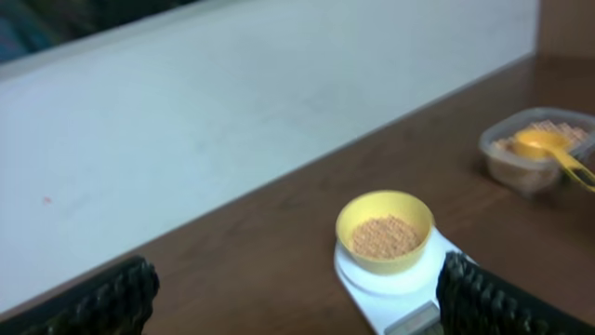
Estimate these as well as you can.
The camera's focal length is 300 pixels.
**Question:** From the fingertips, how far forward (along the gripper axis) is the bowl at pixel (381,204)?
[A] 0.30 meters [B] 0.42 meters [C] 0.21 meters [D] 0.15 meters
**Answer:** [A]

**Question:** In your own frame, how far and which ways do you need to move to touch the white kitchen scale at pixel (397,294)?
[A] left by 0.12 meters, then down by 0.22 meters, then forward by 0.18 meters [B] right by 0.12 meters, then down by 0.22 meters, then forward by 0.18 meters [C] right by 0.12 meters, then up by 0.22 meters, then forward by 0.18 meters [D] left by 0.12 meters, then up by 0.22 meters, then forward by 0.18 meters
**Answer:** [B]

**Question:** Please report the left/right offset of the bowl at pixel (381,204) from the gripper.
[A] right by 0.12 meters [B] left by 0.12 meters
**Answer:** [A]

